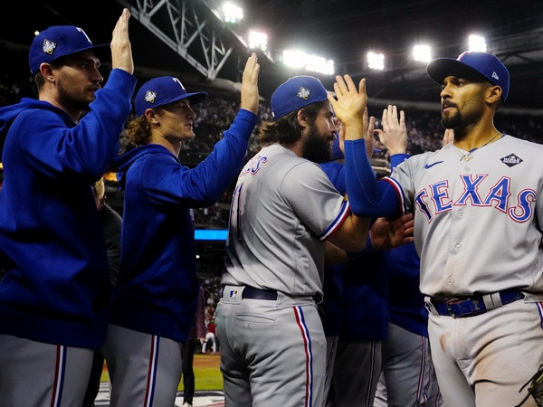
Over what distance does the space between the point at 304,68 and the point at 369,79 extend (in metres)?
3.38

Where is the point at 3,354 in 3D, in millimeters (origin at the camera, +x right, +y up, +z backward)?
(-958, -539, -2086)

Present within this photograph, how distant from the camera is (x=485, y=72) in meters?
2.66

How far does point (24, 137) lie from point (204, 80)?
22.6 meters

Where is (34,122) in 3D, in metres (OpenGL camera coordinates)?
(-0.93, 0.32, -2.29)

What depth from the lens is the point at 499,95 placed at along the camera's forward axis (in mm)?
2733

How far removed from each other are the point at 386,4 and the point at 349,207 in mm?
26711

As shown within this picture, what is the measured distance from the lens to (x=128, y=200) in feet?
9.28

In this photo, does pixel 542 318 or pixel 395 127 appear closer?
pixel 542 318

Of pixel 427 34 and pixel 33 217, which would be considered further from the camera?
pixel 427 34

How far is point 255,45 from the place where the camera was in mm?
24808

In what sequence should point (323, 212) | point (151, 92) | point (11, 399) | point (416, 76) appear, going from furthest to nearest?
1. point (416, 76)
2. point (151, 92)
3. point (323, 212)
4. point (11, 399)

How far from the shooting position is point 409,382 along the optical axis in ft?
12.6

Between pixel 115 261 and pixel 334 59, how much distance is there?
28.5 meters

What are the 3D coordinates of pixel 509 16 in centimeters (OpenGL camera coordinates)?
(1149, 901, -2697)

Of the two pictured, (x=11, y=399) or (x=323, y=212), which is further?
(x=323, y=212)

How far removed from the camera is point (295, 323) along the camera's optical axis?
2.50m

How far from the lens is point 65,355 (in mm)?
2119

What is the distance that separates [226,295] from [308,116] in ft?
3.46

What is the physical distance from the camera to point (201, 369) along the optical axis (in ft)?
41.3

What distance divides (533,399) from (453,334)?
0.39 m

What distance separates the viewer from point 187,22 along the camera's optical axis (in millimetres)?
17811

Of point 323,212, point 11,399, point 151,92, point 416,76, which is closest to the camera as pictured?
point 11,399
